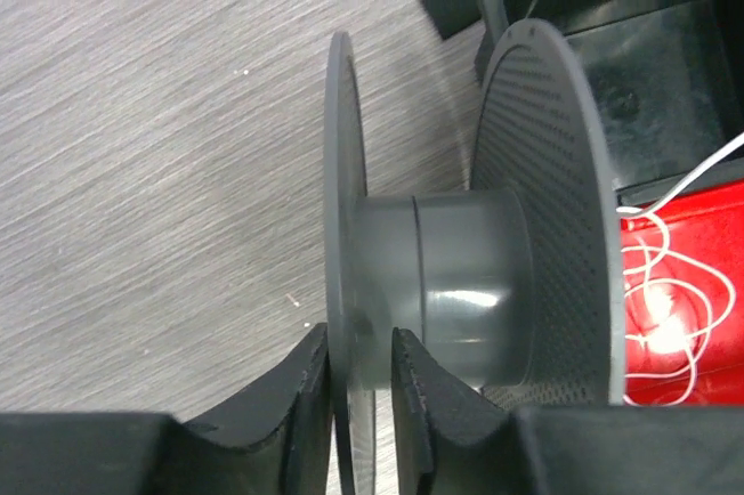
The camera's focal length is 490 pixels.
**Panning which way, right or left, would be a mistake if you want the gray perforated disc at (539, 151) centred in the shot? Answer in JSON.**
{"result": "left"}

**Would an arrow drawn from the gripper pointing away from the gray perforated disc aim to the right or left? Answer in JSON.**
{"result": "left"}

